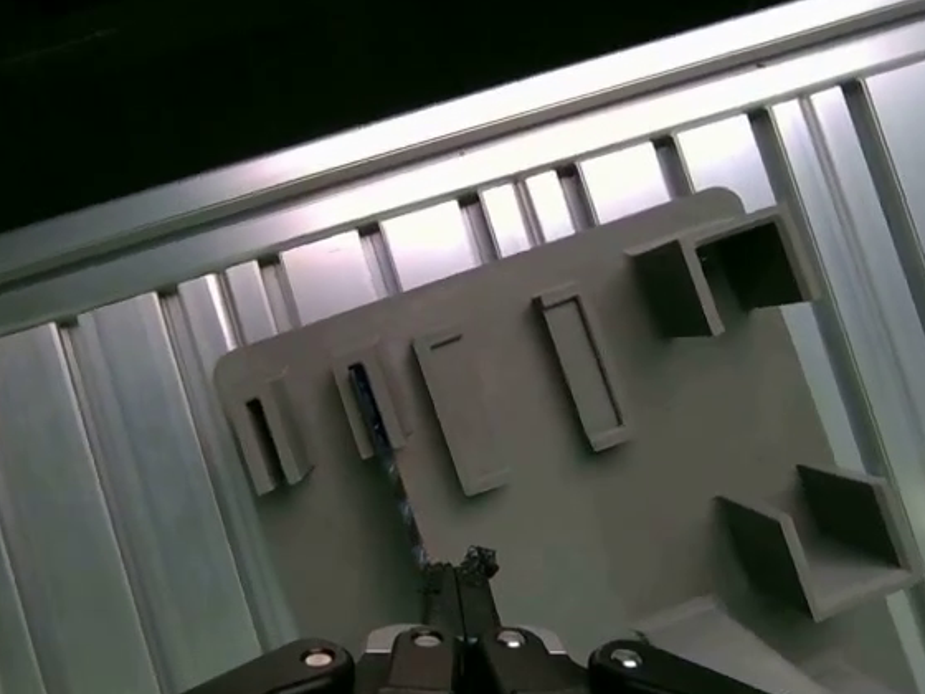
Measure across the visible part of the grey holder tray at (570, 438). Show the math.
Real span ≈ 20.6 cm
Edges: (271, 548), (802, 373)
Span in the image = √((802 − 271)² + (548 − 373)²) = 559 px
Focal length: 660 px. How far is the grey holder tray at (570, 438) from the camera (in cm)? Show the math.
Depth = focal length × real span ÷ span in the image = 660 × 20.6 ÷ 559 = 24.3 cm
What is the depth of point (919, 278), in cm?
25.3
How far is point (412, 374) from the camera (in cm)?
23.9
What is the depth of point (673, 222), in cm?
24.6
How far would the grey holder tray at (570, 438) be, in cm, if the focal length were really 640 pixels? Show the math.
Depth = focal length × real span ÷ span in the image = 640 × 20.6 ÷ 559 = 23.6 cm
